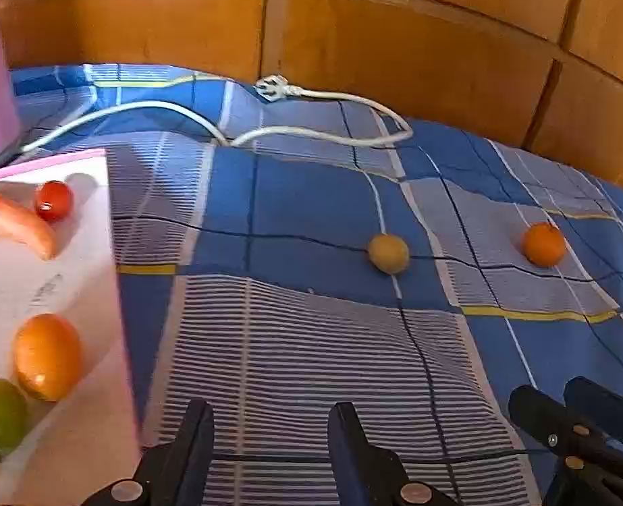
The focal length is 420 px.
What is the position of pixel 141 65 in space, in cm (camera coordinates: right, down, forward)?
(-19.1, -22.6, 42.2)

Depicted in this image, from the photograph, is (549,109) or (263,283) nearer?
(263,283)

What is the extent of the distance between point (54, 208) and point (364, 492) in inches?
10.03

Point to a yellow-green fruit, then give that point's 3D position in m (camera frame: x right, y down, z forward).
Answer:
(387, 252), at (0.049, -0.001, 0.264)

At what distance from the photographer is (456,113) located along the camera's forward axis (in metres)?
0.52

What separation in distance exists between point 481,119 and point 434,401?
45.6 centimetres

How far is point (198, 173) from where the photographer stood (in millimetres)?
301

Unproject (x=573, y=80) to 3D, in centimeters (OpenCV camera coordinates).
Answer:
(38.8, -26.3, 48.4)

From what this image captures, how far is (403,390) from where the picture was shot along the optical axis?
0.20 metres

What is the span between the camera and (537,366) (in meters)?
0.23

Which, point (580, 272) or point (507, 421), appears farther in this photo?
point (580, 272)

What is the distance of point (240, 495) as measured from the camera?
0.465ft

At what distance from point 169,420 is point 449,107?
505 millimetres

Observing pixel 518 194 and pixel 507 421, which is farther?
pixel 518 194

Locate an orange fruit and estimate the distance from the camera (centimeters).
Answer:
(46, 356), 13.9 centimeters

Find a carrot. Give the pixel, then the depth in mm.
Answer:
[9,224], 213 mm

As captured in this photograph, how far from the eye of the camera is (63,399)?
0.15 meters

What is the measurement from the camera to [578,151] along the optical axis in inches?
22.03

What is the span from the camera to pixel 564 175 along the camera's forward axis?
1.638ft

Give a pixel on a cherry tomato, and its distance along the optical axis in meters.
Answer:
(54, 200), 0.236 meters

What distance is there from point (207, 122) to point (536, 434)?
37.5 centimetres
